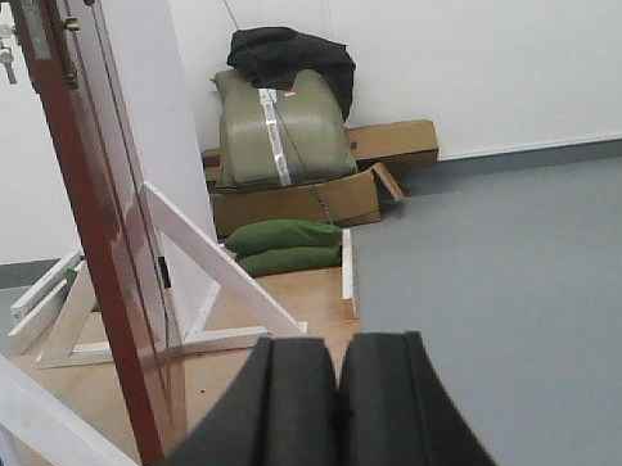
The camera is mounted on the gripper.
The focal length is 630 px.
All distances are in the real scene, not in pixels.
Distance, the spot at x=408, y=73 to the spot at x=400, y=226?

About 0.90 m.

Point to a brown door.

x=103, y=213

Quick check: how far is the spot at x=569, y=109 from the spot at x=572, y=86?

About 0.12 m.

